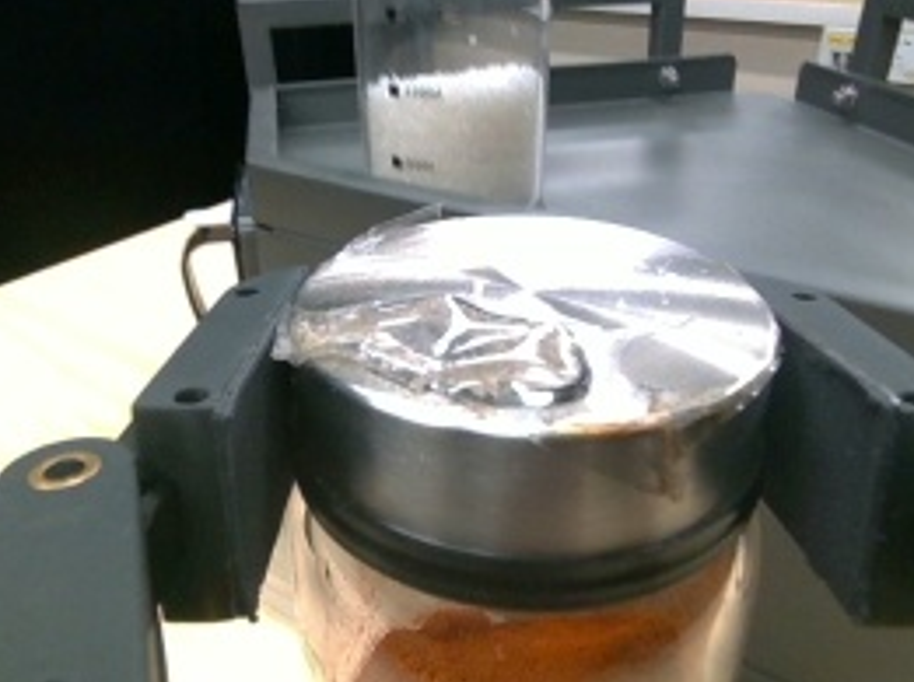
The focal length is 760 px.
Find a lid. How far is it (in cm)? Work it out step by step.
Pixel: (530, 354)
Endpoints: (296, 396), (757, 420)
Apparent span = sqrt((757 - 296)^2 + (420 - 396)^2) = 462 px
Actual span ≈ 5.0 cm
Distance from the camera = focal length * actual span / apparent span = 760 * 5.0 / 462 = 8.2 cm
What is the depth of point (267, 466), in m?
0.084
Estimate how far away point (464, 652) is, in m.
0.079
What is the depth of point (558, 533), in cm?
7.4
